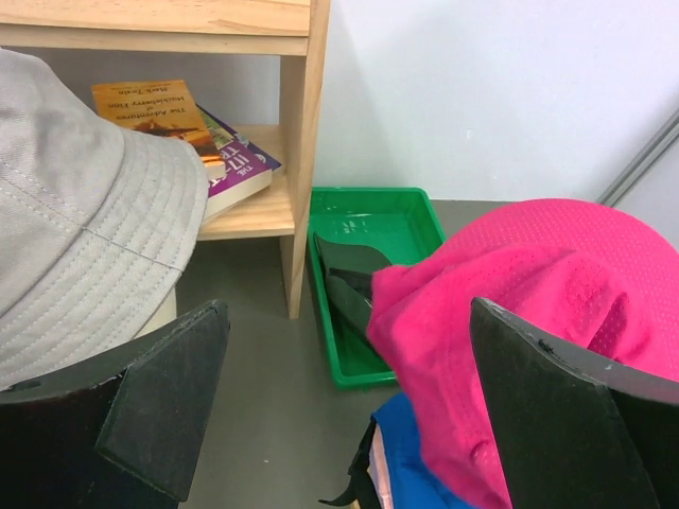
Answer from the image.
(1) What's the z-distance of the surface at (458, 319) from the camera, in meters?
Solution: 0.230m
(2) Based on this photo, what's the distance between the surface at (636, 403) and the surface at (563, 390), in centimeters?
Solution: 2.2cm
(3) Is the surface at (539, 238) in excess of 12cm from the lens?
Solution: yes
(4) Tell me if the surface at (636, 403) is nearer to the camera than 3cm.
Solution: no
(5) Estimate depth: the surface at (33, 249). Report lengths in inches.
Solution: 6.8in
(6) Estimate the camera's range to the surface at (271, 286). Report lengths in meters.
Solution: 0.681m
